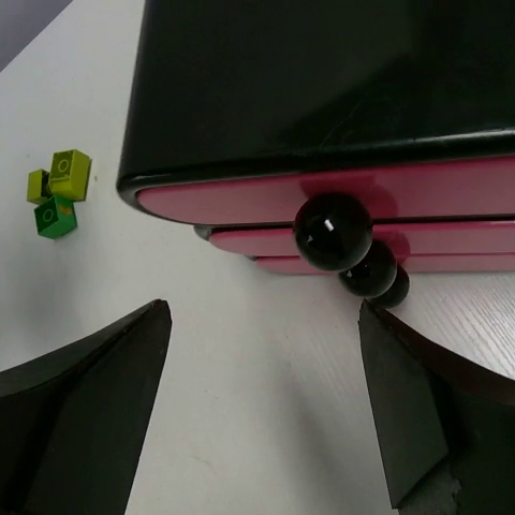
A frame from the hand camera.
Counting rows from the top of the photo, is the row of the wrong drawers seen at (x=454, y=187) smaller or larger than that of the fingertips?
smaller
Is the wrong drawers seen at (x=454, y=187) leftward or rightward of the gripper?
right
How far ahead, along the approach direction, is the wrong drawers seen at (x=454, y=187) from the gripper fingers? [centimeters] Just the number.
2.7
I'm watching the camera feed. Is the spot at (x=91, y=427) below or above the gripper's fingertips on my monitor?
below
